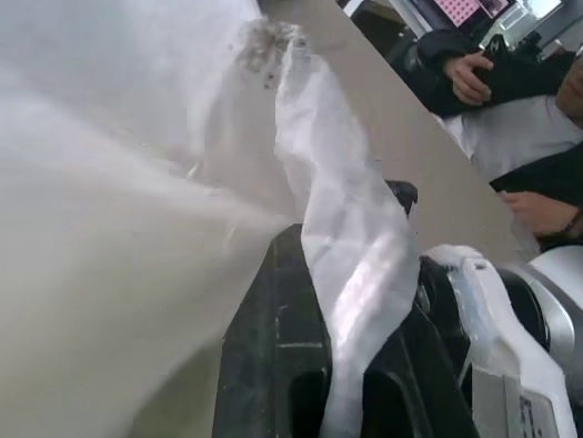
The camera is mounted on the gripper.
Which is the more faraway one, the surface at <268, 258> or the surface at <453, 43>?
the surface at <453, 43>
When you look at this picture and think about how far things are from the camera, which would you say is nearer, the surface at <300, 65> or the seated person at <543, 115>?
the surface at <300, 65>
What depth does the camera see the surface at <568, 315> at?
22.5cm
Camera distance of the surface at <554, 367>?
12.4cm
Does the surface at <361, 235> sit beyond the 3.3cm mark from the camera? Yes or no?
yes
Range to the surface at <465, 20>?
130.2cm
